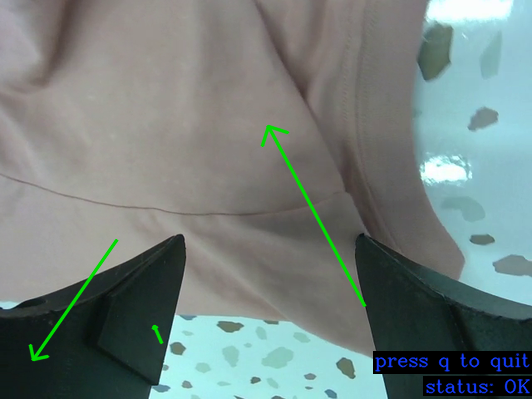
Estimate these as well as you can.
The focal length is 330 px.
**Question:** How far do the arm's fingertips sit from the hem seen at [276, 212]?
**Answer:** The gap is 28 millimetres.

